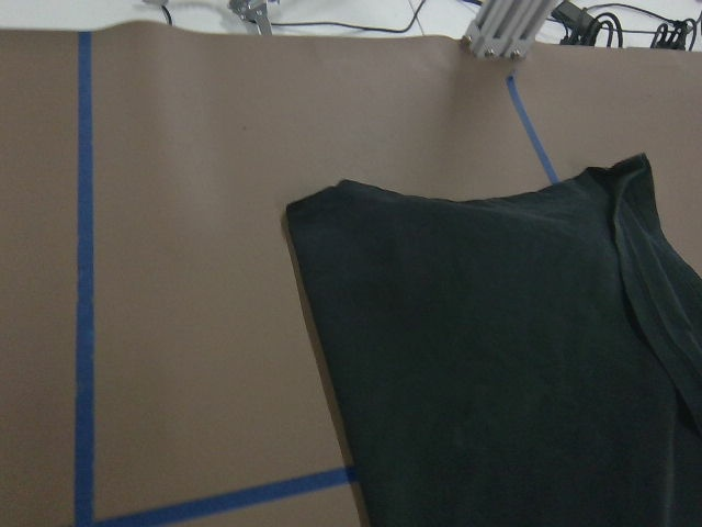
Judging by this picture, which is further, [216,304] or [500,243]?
[500,243]

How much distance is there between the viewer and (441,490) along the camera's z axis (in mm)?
318

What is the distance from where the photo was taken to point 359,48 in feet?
1.65

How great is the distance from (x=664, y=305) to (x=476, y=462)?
0.741ft

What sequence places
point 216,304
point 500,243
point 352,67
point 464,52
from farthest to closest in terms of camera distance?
point 464,52 → point 352,67 → point 500,243 → point 216,304

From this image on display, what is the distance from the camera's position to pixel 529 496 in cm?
32.7

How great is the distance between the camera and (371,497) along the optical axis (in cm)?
31.0

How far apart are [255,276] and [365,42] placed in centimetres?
28.5

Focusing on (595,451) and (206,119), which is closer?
(595,451)

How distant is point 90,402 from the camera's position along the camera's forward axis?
0.30 meters

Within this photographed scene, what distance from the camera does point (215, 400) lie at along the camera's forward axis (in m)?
0.32

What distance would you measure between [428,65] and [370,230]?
21.9 centimetres

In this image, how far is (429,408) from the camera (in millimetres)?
339

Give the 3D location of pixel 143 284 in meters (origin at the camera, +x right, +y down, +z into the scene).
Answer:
(-0.140, 0.012, 0.342)

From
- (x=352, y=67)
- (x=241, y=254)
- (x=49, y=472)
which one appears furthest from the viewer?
(x=352, y=67)

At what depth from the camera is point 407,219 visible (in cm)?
40.7

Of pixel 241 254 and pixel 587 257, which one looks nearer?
pixel 241 254

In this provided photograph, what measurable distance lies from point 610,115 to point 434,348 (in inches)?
14.09

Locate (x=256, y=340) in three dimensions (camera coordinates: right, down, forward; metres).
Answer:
(-0.064, 0.050, 0.342)

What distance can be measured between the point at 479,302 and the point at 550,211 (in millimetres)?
121

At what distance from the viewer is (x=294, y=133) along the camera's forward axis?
0.43 metres

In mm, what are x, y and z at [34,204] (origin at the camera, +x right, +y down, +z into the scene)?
(-219, -43, 352)

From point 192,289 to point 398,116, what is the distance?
0.25 metres
